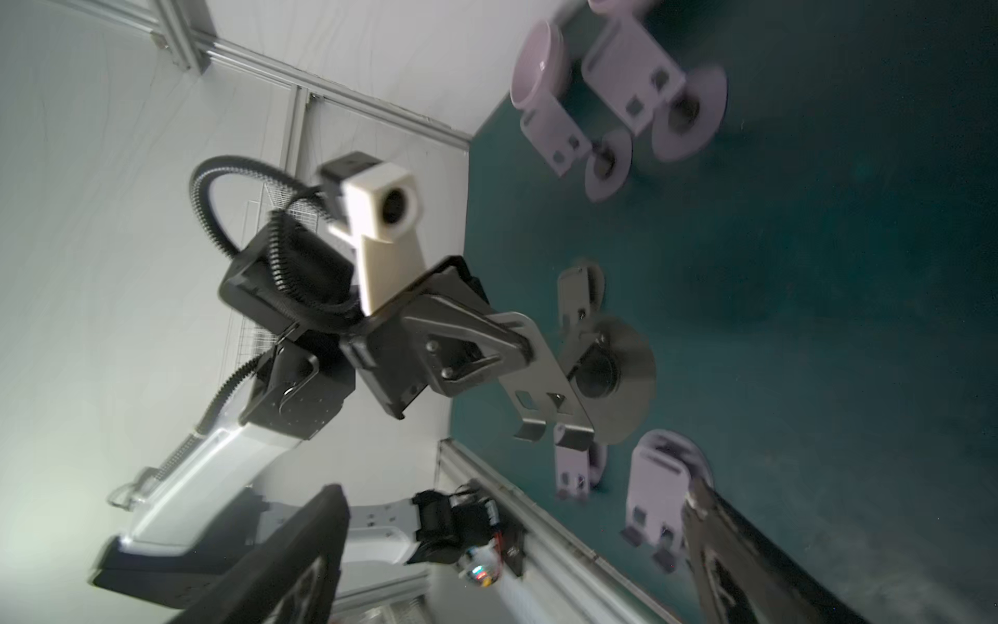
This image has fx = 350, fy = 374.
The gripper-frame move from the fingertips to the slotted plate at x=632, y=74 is 4.0 in to the right, 4.7 in up and 12.3 in forward.
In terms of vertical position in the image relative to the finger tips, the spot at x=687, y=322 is further up.
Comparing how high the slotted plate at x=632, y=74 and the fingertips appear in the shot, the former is higher.
